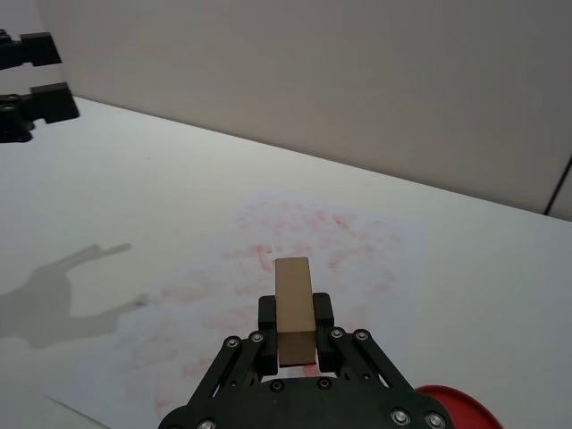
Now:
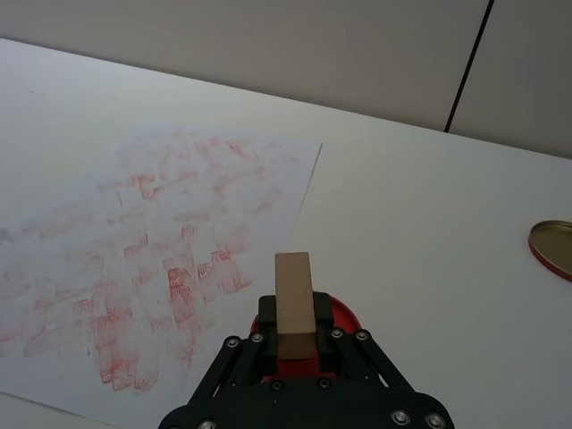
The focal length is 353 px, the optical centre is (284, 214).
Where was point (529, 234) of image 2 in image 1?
out of view
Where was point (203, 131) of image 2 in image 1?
[309, 204]
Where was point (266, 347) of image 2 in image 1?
on the gripper
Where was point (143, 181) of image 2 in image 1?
[261, 252]
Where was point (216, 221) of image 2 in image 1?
[336, 299]
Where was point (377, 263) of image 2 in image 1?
[506, 361]
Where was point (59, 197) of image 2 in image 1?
[189, 263]
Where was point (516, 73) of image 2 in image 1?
out of view
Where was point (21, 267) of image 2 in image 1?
[165, 330]
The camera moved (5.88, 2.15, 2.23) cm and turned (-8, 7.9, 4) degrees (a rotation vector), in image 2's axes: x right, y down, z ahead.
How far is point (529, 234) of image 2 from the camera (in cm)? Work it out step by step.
Match in image 1: out of view, so can't triangulate
Estimated depth: about 26.9 cm
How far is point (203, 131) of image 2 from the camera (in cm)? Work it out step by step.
Match in image 1: (309, 204)
Lens distortion: small
Without the rotation = (309, 204) rotated by (8, -7.9, -4) degrees = (258, 154)
Disparity in x = 258 - 203 = 55 px
Pixels from centre = 258 - 284 = -26 px
Depth = (focal length * move right - pixels from centre * move ahead) / disparity = (353 * 5.88 - (-26) * 2.23) / 55 = (2075.64 - (-57.98)) / 55 = 2133.62 / 55 = 38.8 cm
